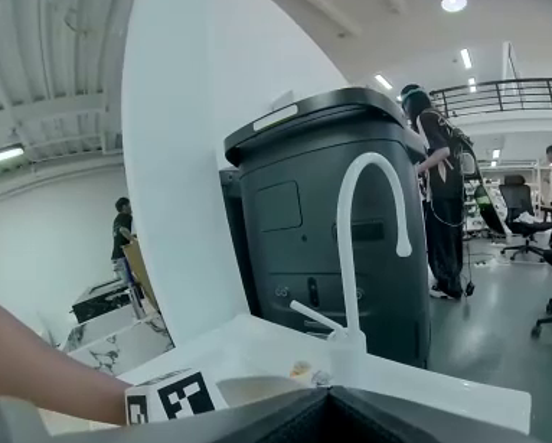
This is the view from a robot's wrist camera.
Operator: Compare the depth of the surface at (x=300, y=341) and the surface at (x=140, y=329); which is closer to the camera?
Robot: The surface at (x=300, y=341)
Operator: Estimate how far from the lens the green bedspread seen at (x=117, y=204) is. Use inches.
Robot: No green bedspread in this image
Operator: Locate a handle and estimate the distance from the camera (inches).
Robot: (x=317, y=318), 10 inches
